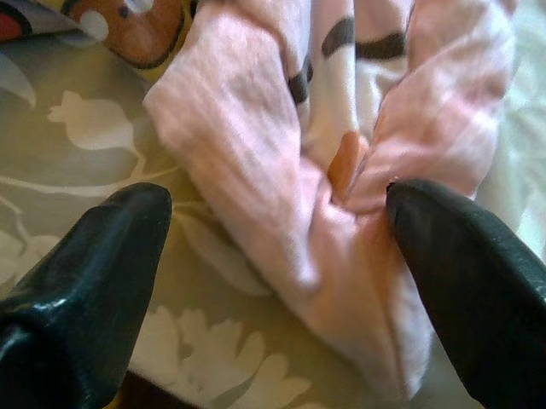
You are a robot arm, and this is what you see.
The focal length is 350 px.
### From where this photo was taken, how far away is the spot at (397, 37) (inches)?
4.7

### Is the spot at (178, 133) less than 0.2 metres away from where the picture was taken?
Yes.

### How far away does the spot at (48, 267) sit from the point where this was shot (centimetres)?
5.8

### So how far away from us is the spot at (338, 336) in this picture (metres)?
0.100

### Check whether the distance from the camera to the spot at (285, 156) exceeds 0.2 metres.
No.

